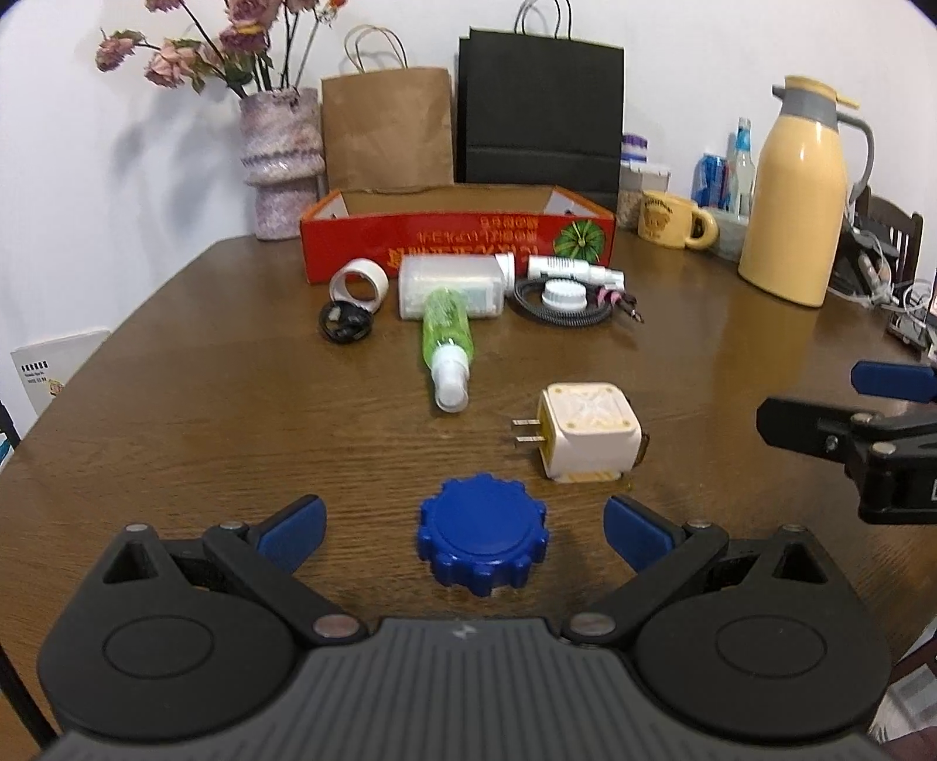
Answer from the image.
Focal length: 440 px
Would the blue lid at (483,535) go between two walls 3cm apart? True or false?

False.

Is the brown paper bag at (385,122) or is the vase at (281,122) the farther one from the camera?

The brown paper bag.

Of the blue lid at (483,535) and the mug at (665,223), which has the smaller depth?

The blue lid.

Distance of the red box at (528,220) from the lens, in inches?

16.3in.

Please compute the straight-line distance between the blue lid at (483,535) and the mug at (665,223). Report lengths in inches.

24.8in.

